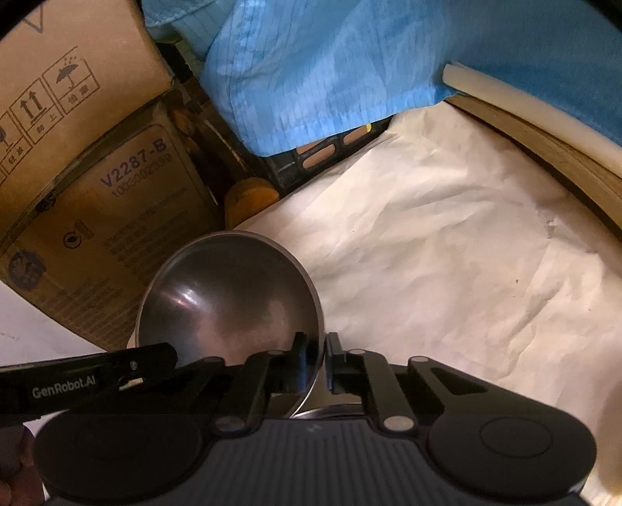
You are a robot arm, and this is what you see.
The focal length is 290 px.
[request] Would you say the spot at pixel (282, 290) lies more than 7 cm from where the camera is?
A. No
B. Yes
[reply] B.
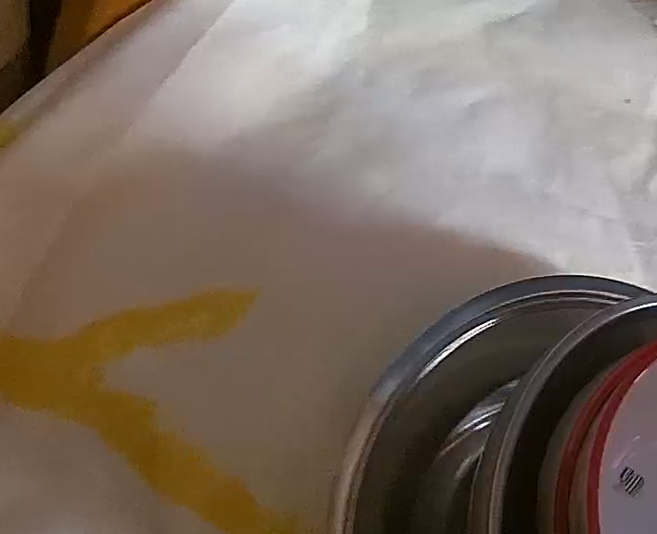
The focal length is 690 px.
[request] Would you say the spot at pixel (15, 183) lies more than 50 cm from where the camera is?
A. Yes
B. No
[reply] B.
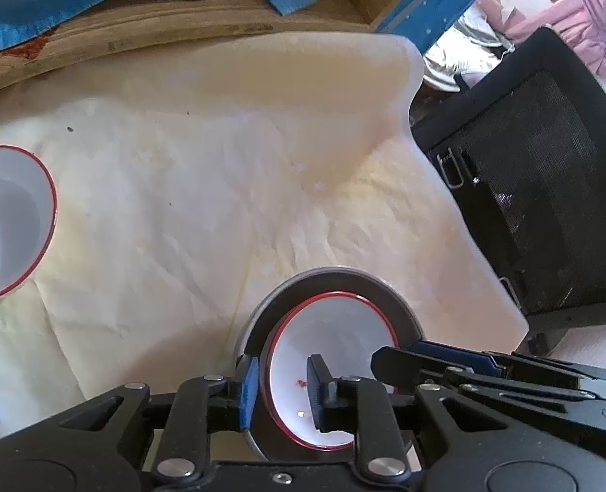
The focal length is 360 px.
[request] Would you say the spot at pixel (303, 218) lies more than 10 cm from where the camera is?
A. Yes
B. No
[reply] A.
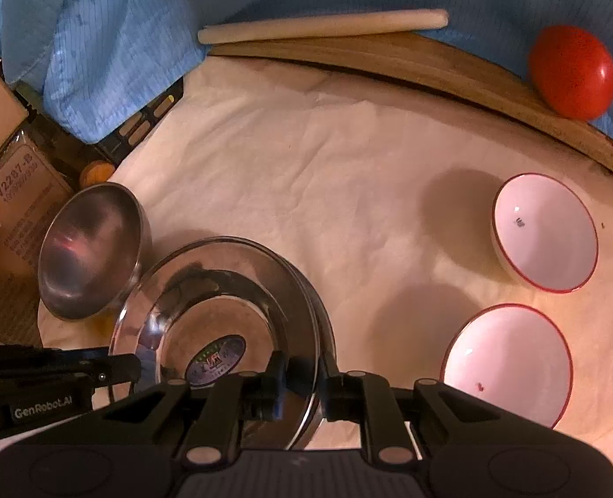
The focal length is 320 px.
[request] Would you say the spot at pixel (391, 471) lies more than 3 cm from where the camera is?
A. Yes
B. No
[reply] A.
